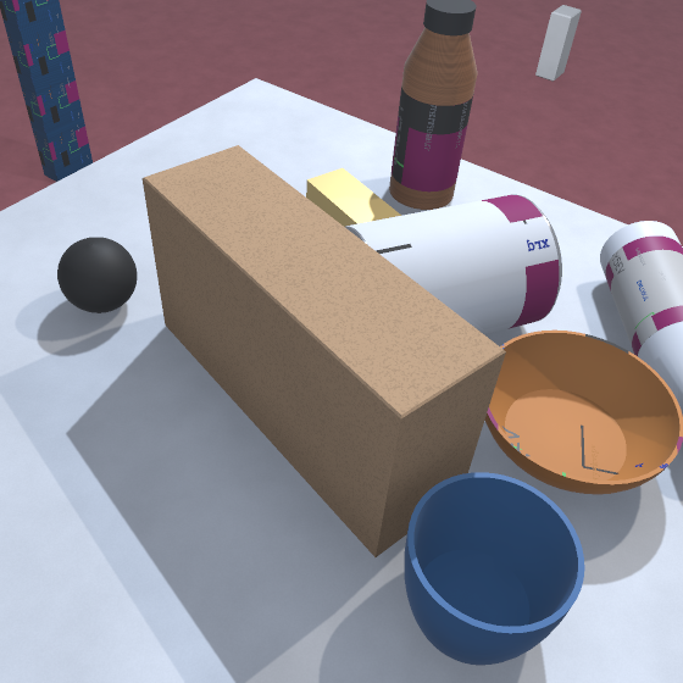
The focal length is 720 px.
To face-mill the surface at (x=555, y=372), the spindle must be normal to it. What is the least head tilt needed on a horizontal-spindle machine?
41°

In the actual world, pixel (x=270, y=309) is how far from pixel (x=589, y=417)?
184 mm

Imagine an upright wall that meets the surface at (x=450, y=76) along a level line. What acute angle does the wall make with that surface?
22°

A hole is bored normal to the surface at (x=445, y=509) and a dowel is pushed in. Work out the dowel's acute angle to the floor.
6°

